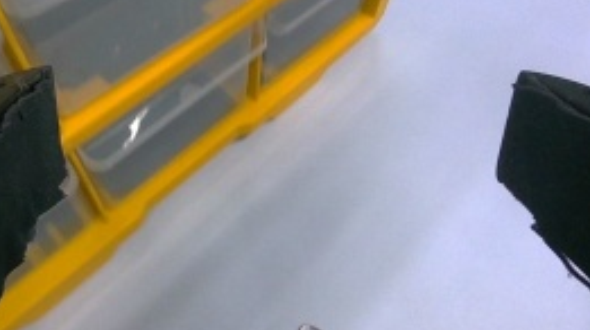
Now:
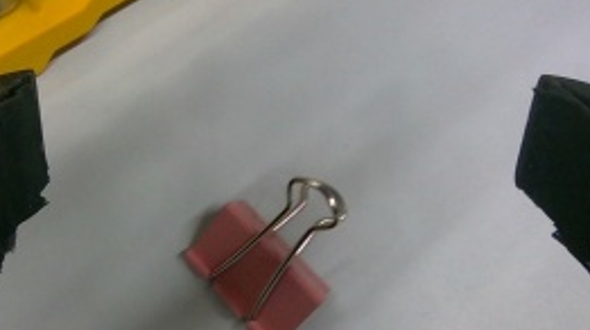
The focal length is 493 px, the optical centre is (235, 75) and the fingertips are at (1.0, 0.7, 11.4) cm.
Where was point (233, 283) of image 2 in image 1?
out of view
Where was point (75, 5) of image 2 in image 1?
[133, 214]
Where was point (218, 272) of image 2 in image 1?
out of view
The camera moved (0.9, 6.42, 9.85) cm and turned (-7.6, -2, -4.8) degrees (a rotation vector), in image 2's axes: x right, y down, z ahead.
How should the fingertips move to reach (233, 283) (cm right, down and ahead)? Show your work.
Match in image 1: out of view, so can't triangulate
Depth ≈ 15.7 cm
Right of the camera = (x − centre x) × depth / focal length = (233 − 235) × 15.7 / 493 = -0.1 cm
Down from the camera = (y − centre y) × depth / focal length = (283 − 75) × 15.7 / 493 = 6.6 cm
Offset = (right, down, depth) − fingertips = (-0.1, 6.6, 15.7) − (1.0, 0.7, 11.4) = (-1.1, 5.9, 4.3) cm
Between the fingers? no
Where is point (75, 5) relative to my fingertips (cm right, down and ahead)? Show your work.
Match in image 1: (133, 214)
Lens distortion: small
Corrected for the turn = (133, 214) rotated by (7.6, 2, 4.8) degrees = (145, 137)
Shift in y = 137 − 5 = 132 px
Pixels from centre = 137 − 75 = 62 px
Depth = (focal length × move down − pixels from centre × move ahead) / shift = (493 × 6.42 − 62 × 9.85) / 132 = (3165.06 − 610.7) / 132 = 2554.36 / 132 = 19.4 cm
Right of the camera = (x − centre x) × depth / focal length = (75 − 235) × 19.4 / 493 = -6.3 cm
Down from the camera = (y − centre y) × depth / focal length = (5 − 75) × 19.4 / 493 = -2.8 cm
Offset = (right, down, depth) − fingertips = (-6.3, -2.8, 19.4) − (1.0, 0.7, 11.4) = (-7.3, -3.5, 8.0) cm
Between the fingers? no
